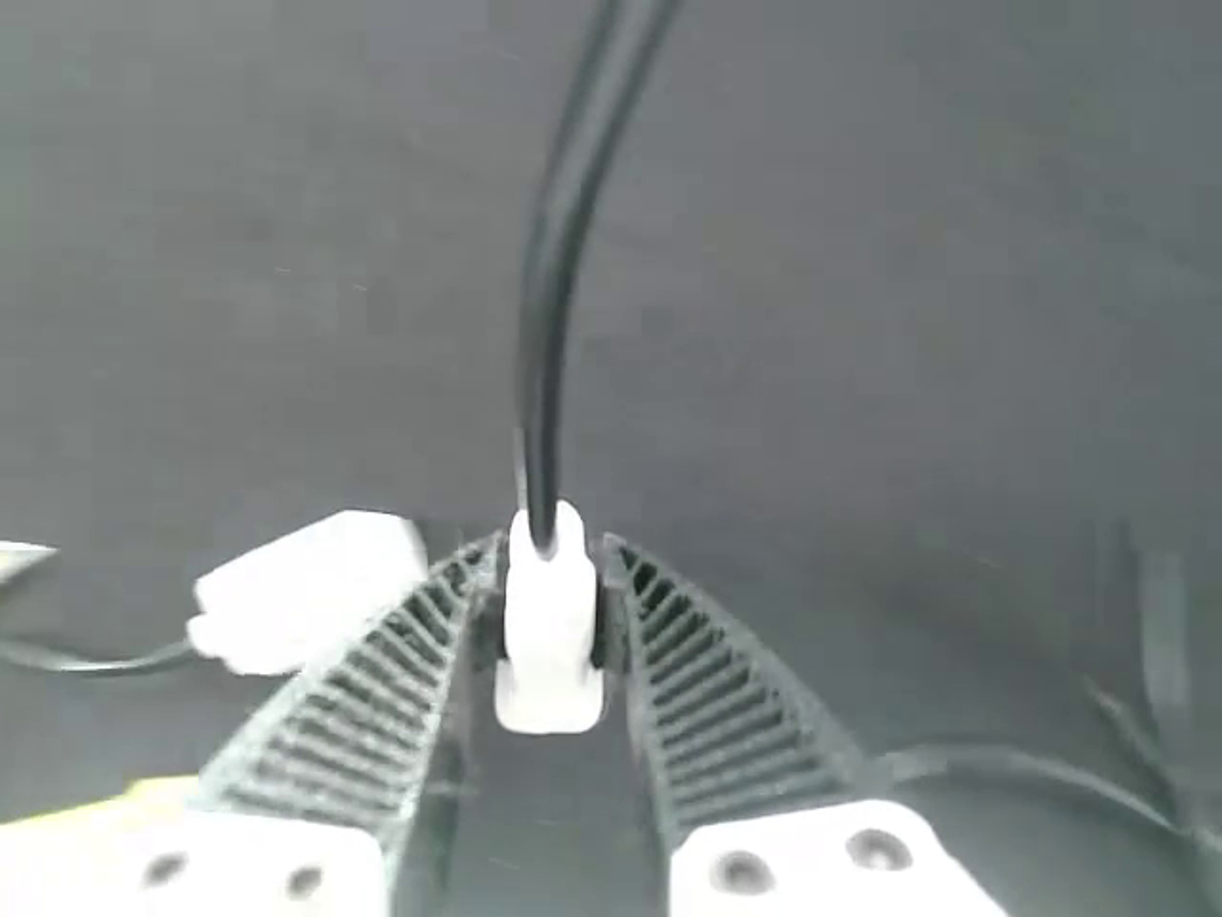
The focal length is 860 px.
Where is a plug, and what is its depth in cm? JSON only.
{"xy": [548, 661], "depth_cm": 12.2}
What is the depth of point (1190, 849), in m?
0.221
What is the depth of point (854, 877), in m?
0.073
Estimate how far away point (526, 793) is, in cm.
23.2
